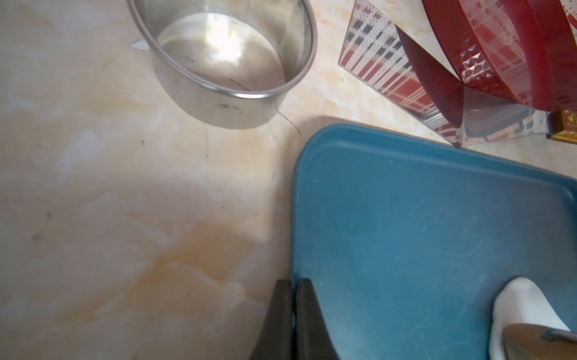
The spot at pixel (423, 251) or the spot at pixel (233, 33), farther from camera?
A) the spot at pixel (233, 33)
B) the spot at pixel (423, 251)

B

Which lies at a shorter distance from the camera: the spot at pixel (302, 60) or the spot at pixel (359, 79)?
A) the spot at pixel (359, 79)
B) the spot at pixel (302, 60)

B

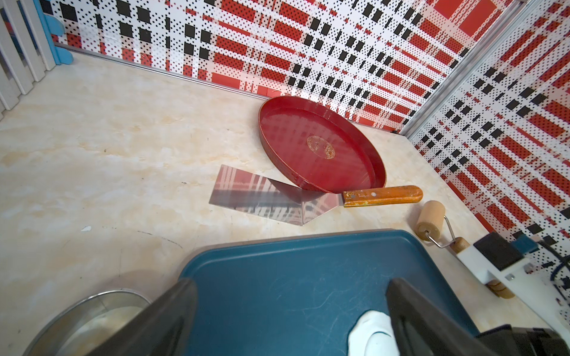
The spot at pixel (224, 141) or the spot at pixel (232, 339), farther from camera?
A) the spot at pixel (232, 339)
B) the spot at pixel (224, 141)

B

Which lies at a shorter distance from the camera: the spot at pixel (193, 86) or the spot at pixel (181, 240)?
A) the spot at pixel (181, 240)
B) the spot at pixel (193, 86)

A

